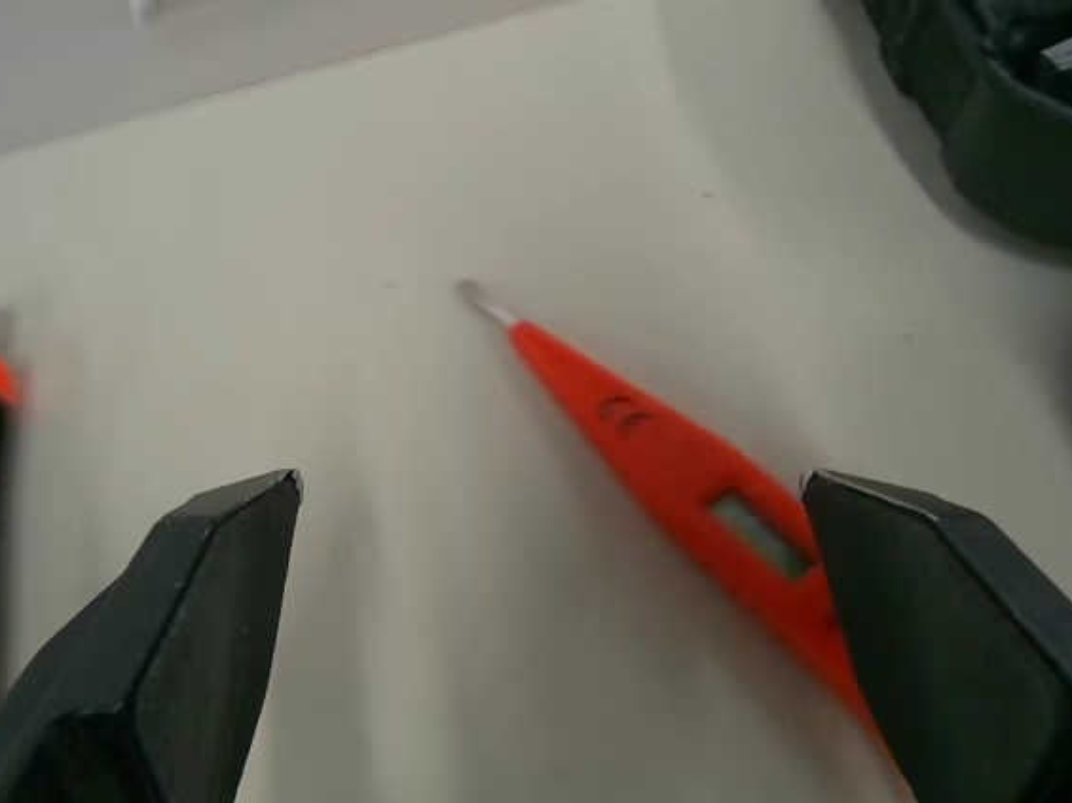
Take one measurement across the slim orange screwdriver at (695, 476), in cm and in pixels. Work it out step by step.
Actual span ≈ 1.7 cm
Endpoints: (653, 518), (728, 444)
Apparent span = √((728 - 653)² + (518 - 444)²) = 105 px
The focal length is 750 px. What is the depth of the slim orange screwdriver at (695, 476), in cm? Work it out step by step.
Depth = focal length · actual span / apparent span = 750 · 1.7 / 105 = 12.1 cm
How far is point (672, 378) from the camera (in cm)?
13.5
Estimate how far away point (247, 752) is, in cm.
8.0
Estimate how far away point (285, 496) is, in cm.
9.7
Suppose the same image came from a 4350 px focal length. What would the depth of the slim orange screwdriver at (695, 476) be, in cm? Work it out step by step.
Depth = focal length · actual span / apparent span = 4350 · 1.7 / 105 = 70.4 cm
